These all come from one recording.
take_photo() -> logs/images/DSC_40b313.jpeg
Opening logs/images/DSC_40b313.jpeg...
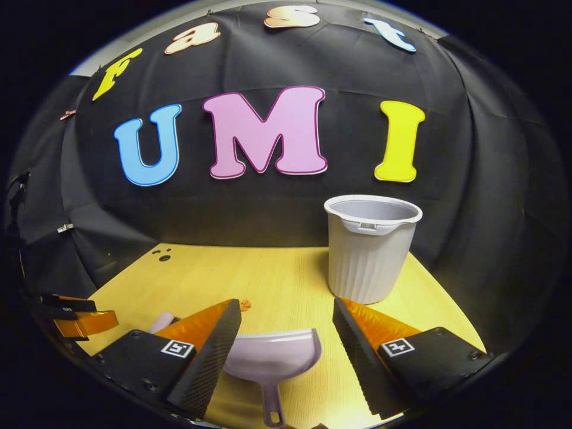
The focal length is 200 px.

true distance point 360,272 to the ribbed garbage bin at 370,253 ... 6 cm
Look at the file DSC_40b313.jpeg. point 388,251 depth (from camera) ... 33 cm
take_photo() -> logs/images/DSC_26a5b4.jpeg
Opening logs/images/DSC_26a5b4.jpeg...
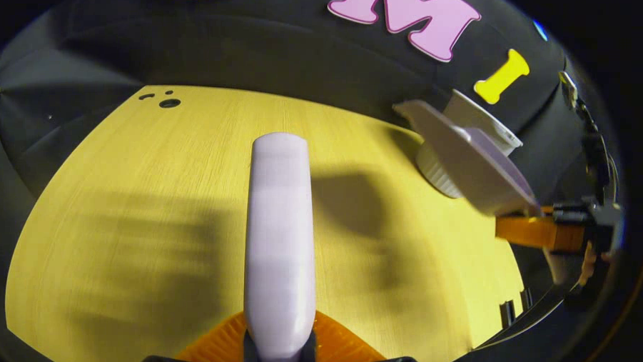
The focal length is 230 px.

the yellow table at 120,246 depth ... 19 cm
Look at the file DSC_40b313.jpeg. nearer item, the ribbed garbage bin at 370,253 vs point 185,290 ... the ribbed garbage bin at 370,253
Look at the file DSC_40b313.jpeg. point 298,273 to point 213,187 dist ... 43 cm
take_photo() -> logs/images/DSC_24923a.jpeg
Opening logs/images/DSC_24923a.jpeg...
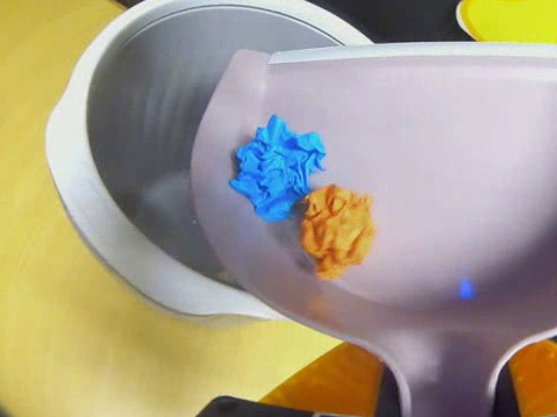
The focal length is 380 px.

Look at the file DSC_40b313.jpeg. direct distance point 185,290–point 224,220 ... 32 cm
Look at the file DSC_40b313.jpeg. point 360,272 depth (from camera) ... 37 cm
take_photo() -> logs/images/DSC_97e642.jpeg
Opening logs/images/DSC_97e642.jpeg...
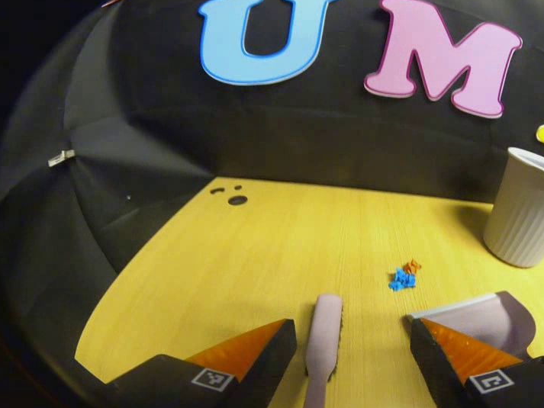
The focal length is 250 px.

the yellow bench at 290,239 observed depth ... 49 cm
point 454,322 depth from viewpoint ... 25 cm
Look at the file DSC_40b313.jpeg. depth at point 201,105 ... 47 cm
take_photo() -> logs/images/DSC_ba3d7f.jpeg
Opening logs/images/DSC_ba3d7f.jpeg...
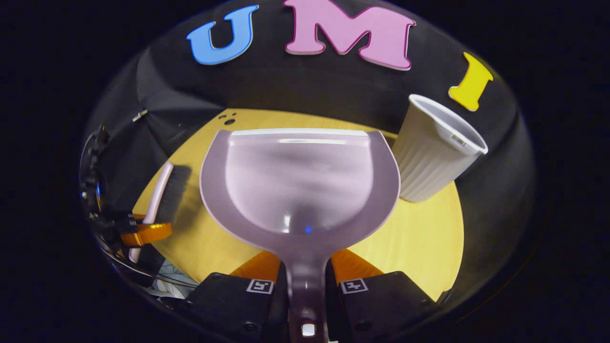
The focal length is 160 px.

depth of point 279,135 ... 18 cm
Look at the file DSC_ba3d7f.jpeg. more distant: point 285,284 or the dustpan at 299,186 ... the dustpan at 299,186
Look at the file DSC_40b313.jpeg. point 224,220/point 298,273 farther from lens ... point 224,220
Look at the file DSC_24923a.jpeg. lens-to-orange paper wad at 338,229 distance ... 15 cm
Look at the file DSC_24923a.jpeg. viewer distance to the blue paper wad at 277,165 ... 17 cm
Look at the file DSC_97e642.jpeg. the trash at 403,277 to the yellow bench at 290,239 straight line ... 24 cm
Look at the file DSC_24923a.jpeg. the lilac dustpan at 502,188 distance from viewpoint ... 14 cm
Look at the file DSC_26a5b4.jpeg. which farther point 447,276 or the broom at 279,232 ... point 447,276
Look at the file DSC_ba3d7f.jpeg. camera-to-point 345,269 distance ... 8 cm
